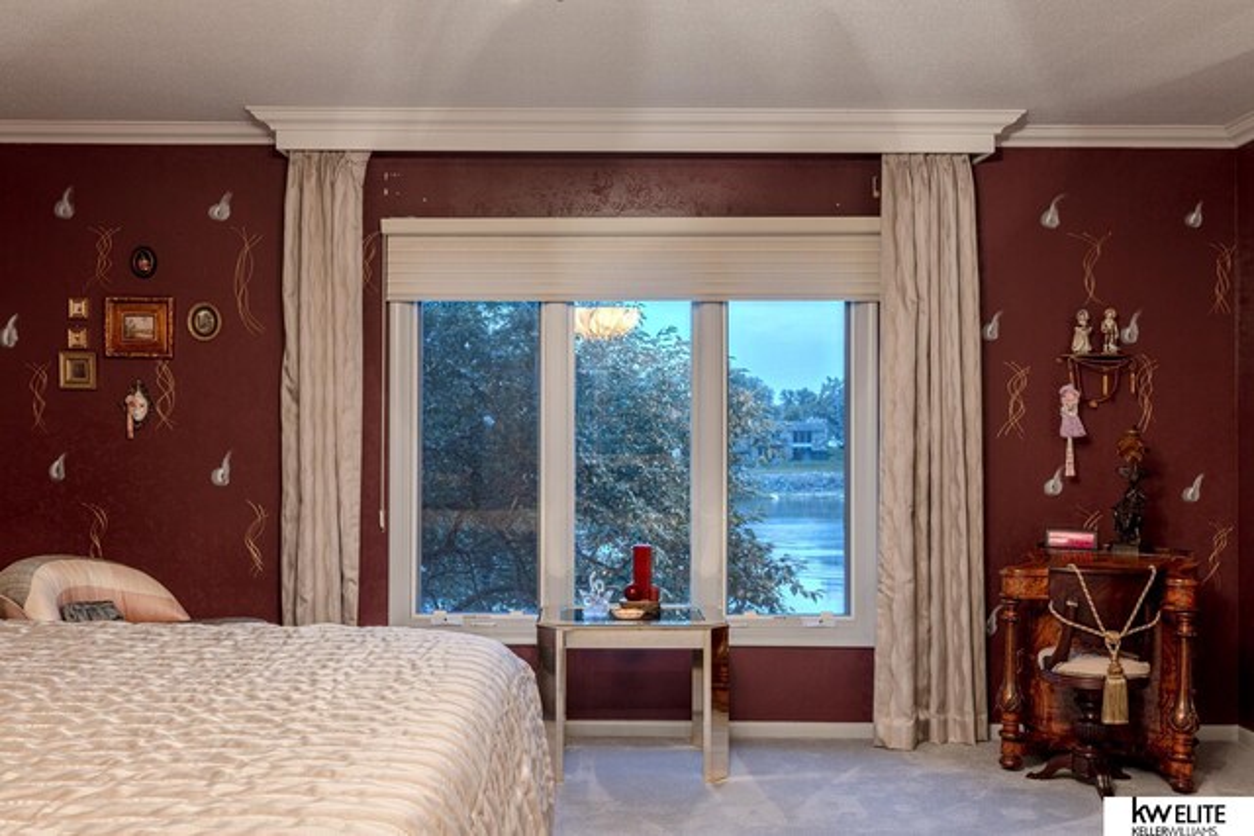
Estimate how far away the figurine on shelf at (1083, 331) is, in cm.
477.0
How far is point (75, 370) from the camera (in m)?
4.844
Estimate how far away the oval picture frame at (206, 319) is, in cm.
486.3
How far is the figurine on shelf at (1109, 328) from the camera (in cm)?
478.5
